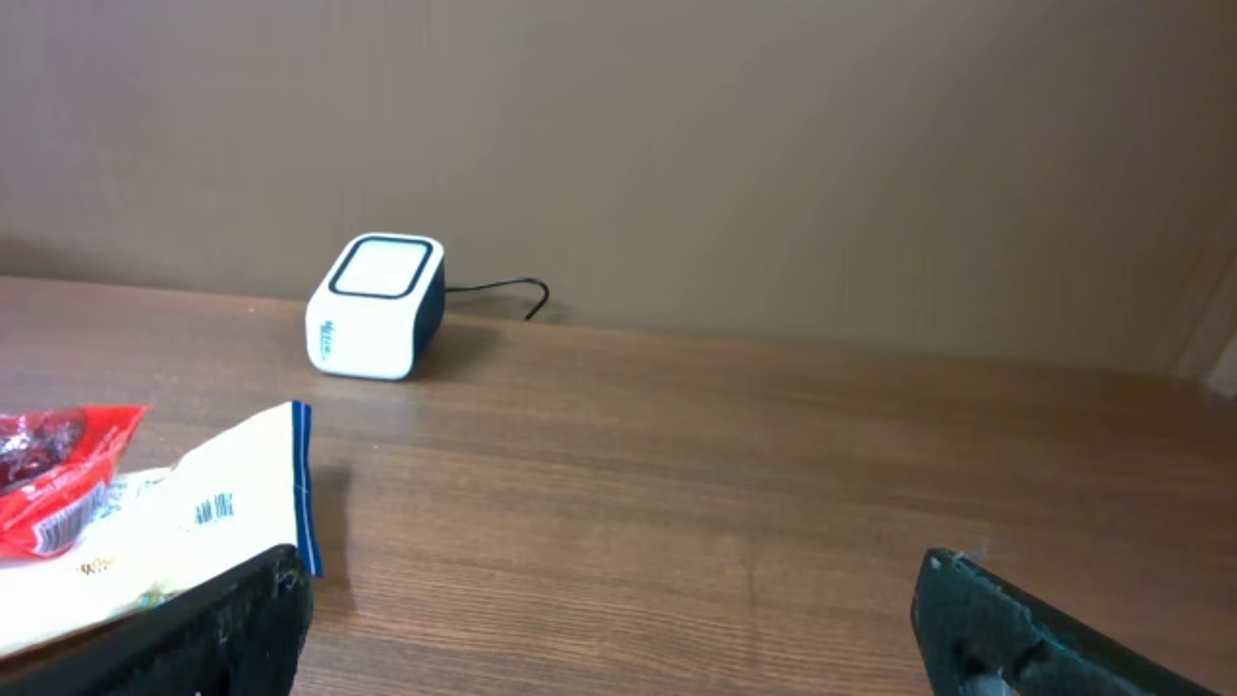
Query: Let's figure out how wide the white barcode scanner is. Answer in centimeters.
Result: 10.6 centimeters.
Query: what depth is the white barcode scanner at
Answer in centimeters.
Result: 49.4 centimeters.
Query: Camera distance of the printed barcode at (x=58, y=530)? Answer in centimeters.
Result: 27.8 centimeters.
